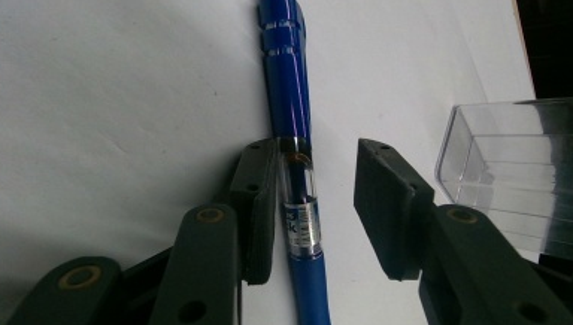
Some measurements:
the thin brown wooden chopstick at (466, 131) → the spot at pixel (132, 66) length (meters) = Thin brown wooden chopstick not visible
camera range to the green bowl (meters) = No green bowl in view
estimated depth of the blue pen (meters) = 0.107
